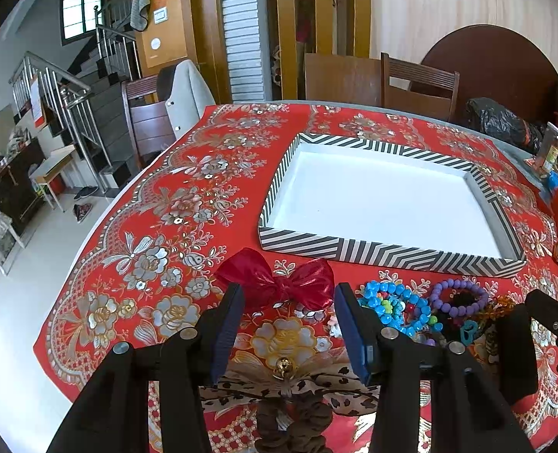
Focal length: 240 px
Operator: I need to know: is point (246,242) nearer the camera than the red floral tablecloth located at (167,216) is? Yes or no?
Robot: yes
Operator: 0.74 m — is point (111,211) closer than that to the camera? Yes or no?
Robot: yes
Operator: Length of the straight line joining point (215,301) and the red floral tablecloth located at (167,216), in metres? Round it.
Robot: Around 0.16 m, point to point.
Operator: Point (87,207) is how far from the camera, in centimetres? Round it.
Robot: Looks like 169 cm.
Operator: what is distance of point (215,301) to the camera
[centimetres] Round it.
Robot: Depth: 21 cm.
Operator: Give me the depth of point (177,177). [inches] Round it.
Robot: 15 in, roughly.
